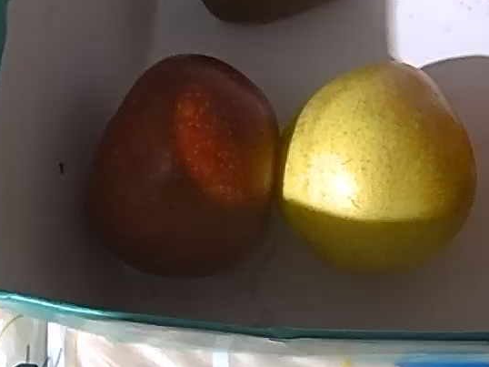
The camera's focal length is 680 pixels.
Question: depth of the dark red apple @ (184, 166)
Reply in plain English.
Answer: About 18.6 centimeters from the camera.

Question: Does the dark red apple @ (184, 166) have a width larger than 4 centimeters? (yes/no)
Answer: Yes

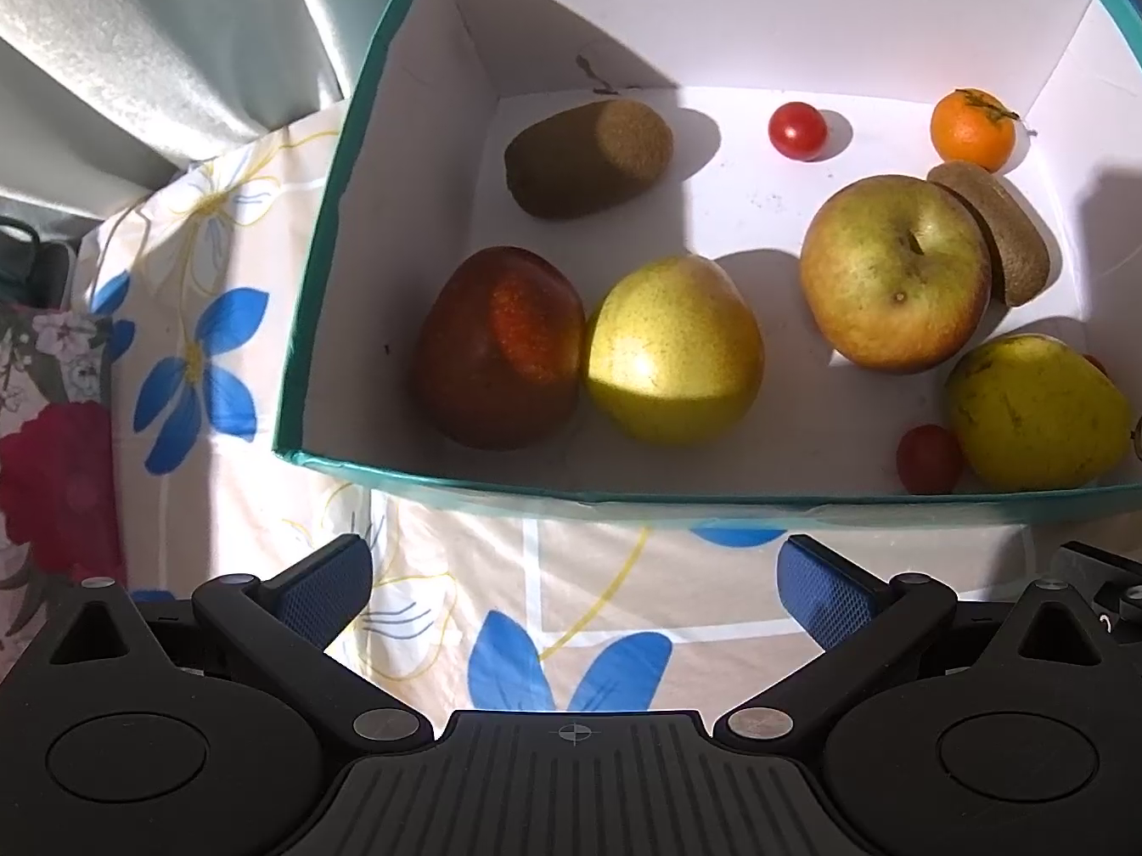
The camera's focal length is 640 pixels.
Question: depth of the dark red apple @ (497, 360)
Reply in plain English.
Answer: About 19.2 centimeters from the camera.

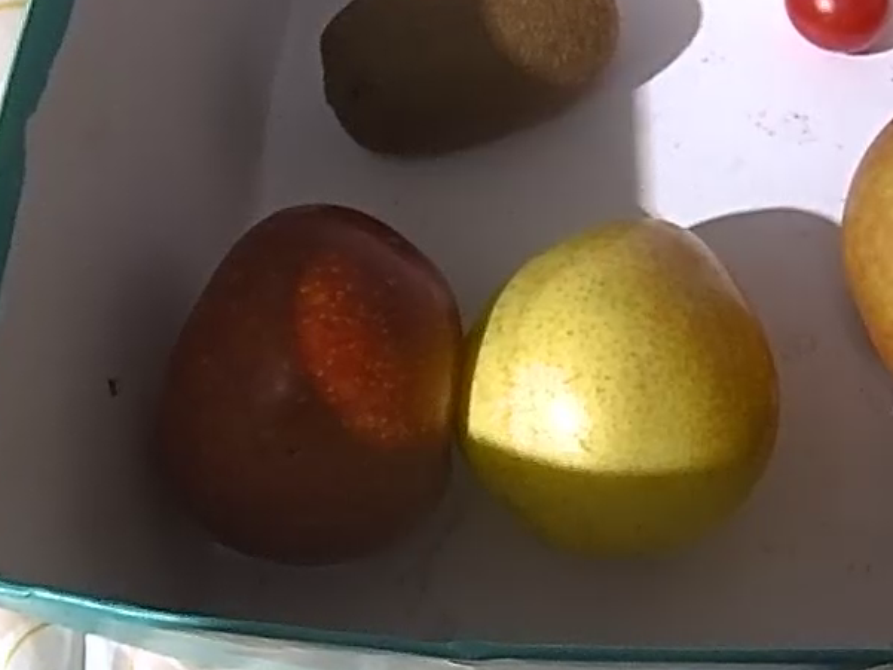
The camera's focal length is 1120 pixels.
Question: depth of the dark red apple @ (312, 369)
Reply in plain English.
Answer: About 18.9 centimeters from the camera.

